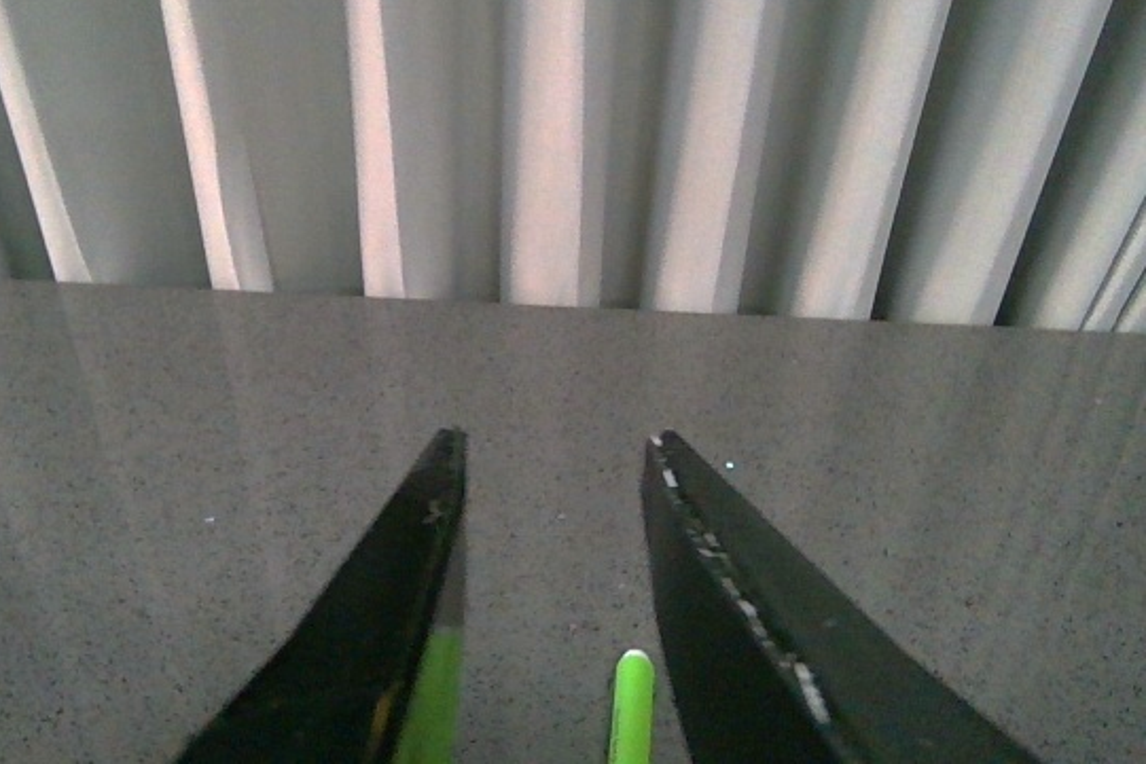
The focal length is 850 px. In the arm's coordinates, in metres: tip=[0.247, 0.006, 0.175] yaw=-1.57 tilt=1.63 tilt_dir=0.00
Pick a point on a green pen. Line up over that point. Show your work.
Green pen: at (634, 678)
Spot straight below the gripper: below the image
Error right in the image ≈ 0.056 m
Error up in the image ≈ 0.163 m
Image right, in the arm's axes = (cos(yaw), sin(yaw)) = (cos(-1.57), sin(-1.57)) = (0.001, -1.000)
Image up, in the arm's axes = (-sin(yaw), cos(yaw)) = (1.000, 0.001)
Move = error right * image right + error up * image up = 0.056 * (0.001, -1.000) + 0.163 * (1.000, 0.001) = (0.163, -0.056) m
New position = tip + move = (0.247, 0.006) + (0.163, -0.056) = (0.410, -0.050) m
Length of the move = sqrt(0.163^2 + (-0.056)^2) = 0.172 m
Lined up before moving (within 0.02 m)? 0.172 >= 0.02, so no
